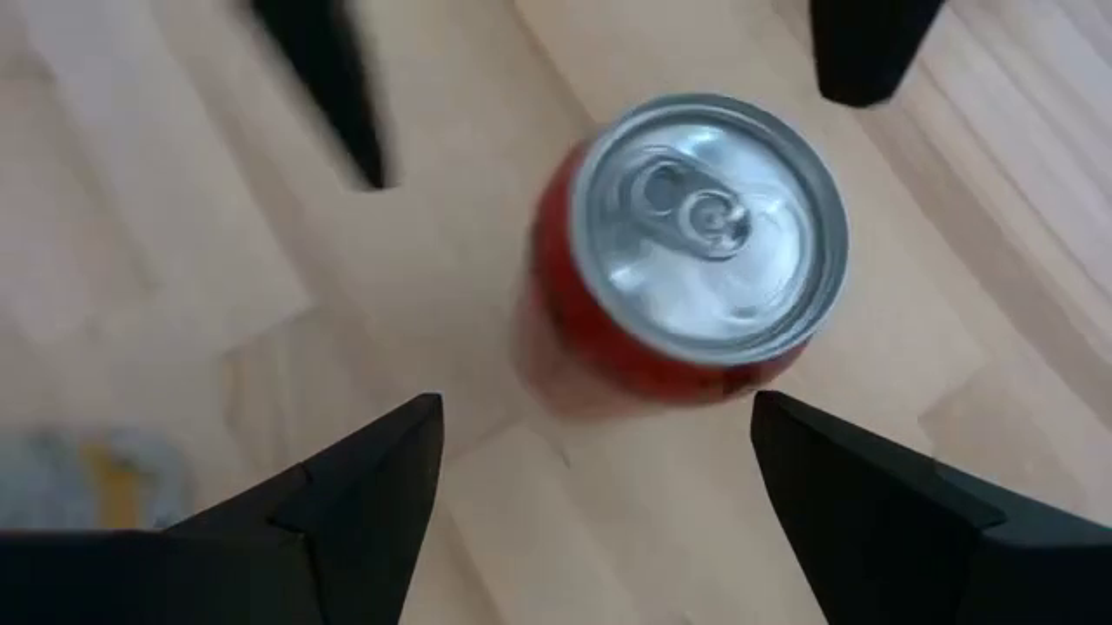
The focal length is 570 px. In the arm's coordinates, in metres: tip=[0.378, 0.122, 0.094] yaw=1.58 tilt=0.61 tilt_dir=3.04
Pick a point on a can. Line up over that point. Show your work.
Can: at (692, 226)
Where the gripper would land: (555, 433)
Gap right in the picture ≈ 0.015 m
Gap up in the picture ≈ 0.034 m
Picture right, in the arm's axes = (cos(yaw), sin(yaw)) = (cos(1.58), sin(1.58)) = (-0.009, 1.000)
Picture up, in the arm's axes = (-sin(yaw), cos(yaw)) = (-1.000, -0.009)
Move = gap right × picture right + gap up × picture up = 0.015 × (-0.009, 1.000) + 0.034 × (-1.000, -0.009) = (-0.034, 0.015) m
Target = tip + move = (0.378, 0.122) + (-0.034, 0.015) = (0.344, 0.137) m
Length of the move = √((-0.034)² + 0.015²) = 0.037 m
Lined up before moving (within 0.02 m)? 0.037 ≥ 0.02, so no
